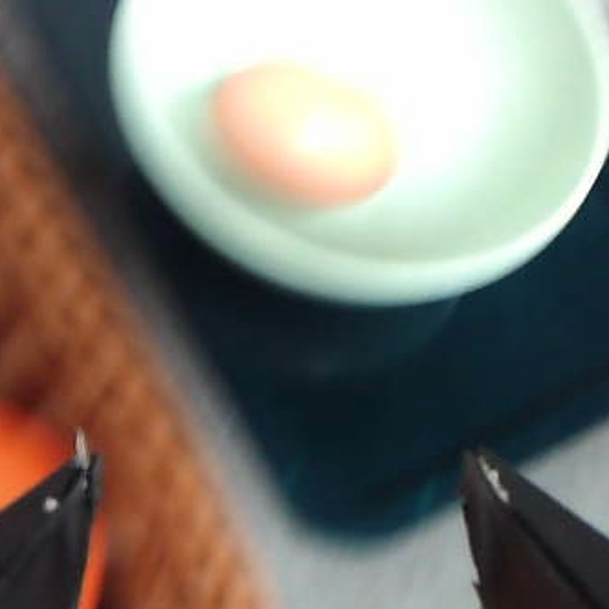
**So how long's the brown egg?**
about 62 millimetres

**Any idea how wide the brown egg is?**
about 42 millimetres

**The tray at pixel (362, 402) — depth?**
about 263 millimetres

